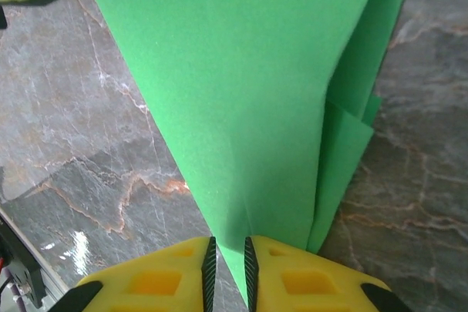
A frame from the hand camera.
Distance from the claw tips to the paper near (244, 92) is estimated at 4.9 cm.
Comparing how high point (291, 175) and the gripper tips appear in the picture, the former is higher.
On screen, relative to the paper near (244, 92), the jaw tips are lower.
